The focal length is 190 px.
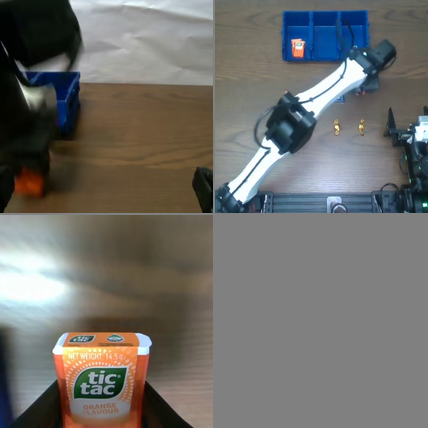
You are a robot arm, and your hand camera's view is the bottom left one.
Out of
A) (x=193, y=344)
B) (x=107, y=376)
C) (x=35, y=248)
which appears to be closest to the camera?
(x=107, y=376)

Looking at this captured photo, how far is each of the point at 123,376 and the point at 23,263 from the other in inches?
3.19

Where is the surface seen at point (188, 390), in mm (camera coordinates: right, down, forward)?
(58, 49, 137)

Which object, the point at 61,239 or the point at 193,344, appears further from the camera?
the point at 193,344

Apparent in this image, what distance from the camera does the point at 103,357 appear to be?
0.073 metres

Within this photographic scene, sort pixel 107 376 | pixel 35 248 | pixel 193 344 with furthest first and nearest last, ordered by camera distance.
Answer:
pixel 193 344 > pixel 35 248 > pixel 107 376

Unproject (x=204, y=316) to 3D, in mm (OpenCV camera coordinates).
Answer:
(63, -3, 125)

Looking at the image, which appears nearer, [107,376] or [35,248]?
[107,376]

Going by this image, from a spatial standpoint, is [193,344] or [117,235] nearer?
[117,235]

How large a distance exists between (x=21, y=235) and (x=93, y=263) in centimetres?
4.2

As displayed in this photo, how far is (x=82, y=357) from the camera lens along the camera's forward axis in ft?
0.237

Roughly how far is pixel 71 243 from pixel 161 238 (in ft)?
0.166

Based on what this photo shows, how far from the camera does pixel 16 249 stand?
4.04 inches

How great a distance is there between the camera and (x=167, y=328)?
0.124 meters

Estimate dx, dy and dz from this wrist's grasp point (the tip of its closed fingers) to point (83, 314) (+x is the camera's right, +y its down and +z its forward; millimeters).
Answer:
(-10, -40, 19)

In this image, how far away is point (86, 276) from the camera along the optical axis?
0.110m

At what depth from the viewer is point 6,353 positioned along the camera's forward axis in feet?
0.380

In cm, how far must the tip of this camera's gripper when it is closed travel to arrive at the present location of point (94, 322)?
4.1

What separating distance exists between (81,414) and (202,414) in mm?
107

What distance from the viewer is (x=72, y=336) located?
81mm

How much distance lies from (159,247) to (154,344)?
0.059 m

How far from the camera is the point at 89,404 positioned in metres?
0.078

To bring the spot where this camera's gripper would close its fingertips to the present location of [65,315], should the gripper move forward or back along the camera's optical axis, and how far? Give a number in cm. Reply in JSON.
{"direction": "forward", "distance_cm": 1.8}

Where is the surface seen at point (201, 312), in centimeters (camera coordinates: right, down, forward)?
(6.0, -0.6, 12.4)

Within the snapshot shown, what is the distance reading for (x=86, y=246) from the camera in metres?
0.107

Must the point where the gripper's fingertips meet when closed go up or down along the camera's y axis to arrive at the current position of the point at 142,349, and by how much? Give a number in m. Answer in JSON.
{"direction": "up", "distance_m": 0.026}
